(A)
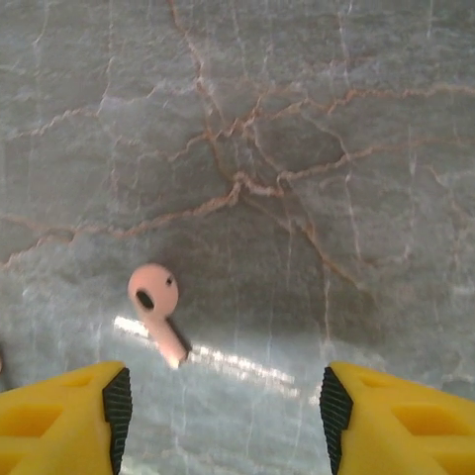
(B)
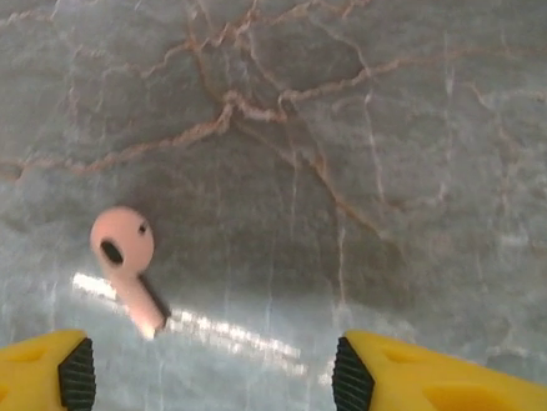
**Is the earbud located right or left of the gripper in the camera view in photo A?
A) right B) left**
B)

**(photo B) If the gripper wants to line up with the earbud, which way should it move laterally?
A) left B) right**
A)

